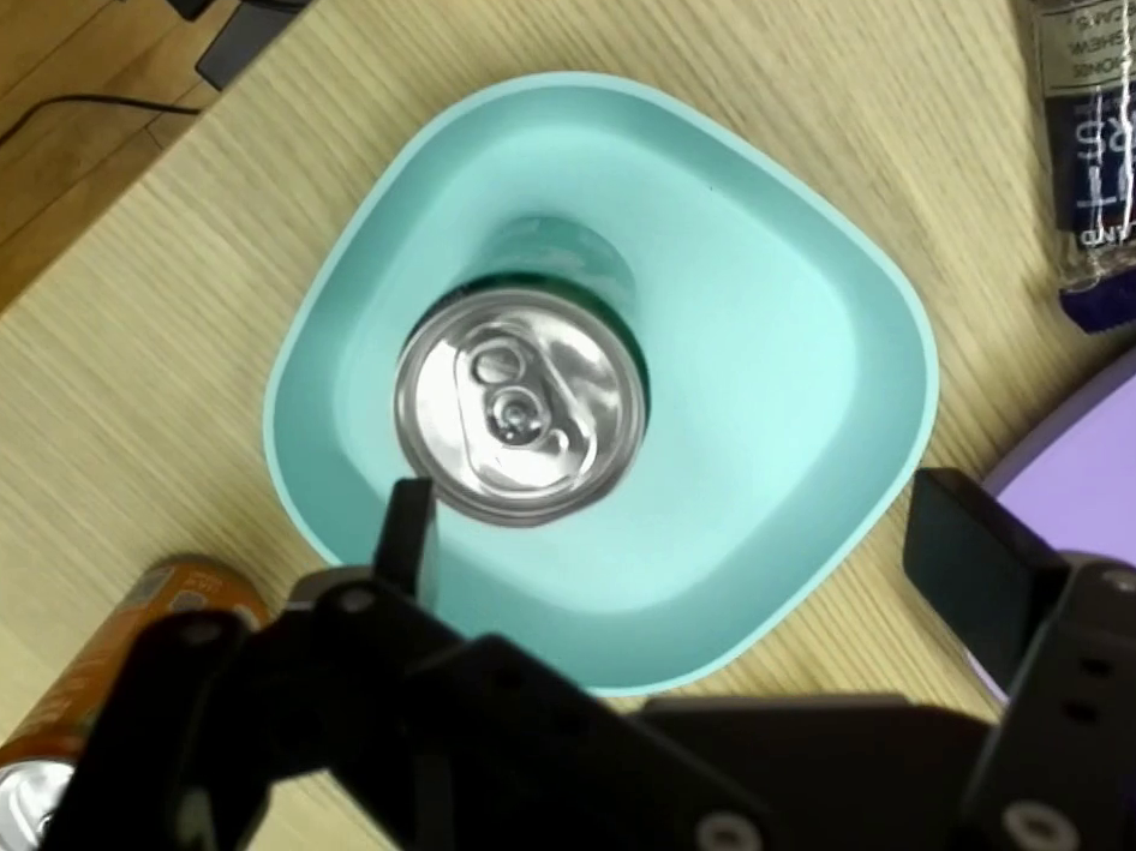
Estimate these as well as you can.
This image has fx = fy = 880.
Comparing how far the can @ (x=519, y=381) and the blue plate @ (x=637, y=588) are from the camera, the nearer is the can.
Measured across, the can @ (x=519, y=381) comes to 5 cm.
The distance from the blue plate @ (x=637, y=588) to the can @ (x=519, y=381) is 17 cm.
